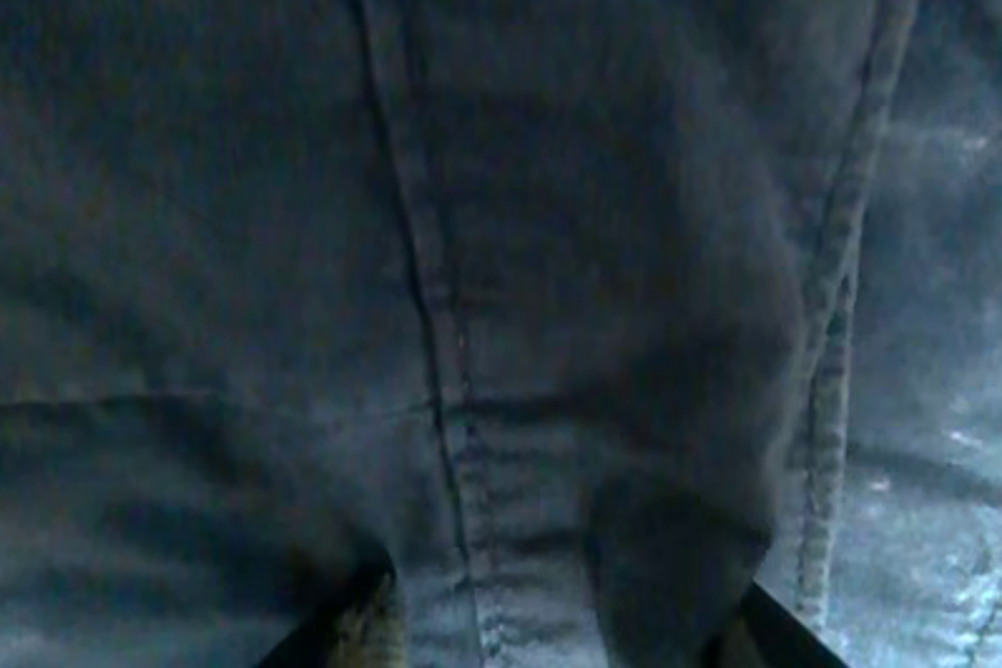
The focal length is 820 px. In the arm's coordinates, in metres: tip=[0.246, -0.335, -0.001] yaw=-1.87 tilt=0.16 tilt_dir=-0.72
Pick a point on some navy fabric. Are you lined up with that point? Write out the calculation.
Navy fabric: at (315, 257)
Where the gripper would land: (538, 606)
Error right in the image ≈ -0.021 m
Error up in the image ≈ 0.043 m
Image right, in the arm's axes = (cos(yaw), sin(yaw)) = (cos(-1.87), sin(-1.87)) = (-0.295, -0.956)
Image up, in the arm's axes = (-sin(yaw), cos(yaw)) = (0.956, -0.295)
Move = error right × image right + error up × image up = -0.021 × (-0.295, -0.956) + 0.043 × (0.956, -0.295) = (0.047, 0.007) m
Target = tip + move = (0.246, -0.335) + (0.047, 0.007) = (0.293, -0.328) m
Length of the move = √(0.047² + 0.007²) = 0.048 m
Lined up (within 0.02 m)? 0.048 ≥ 0.02, so no
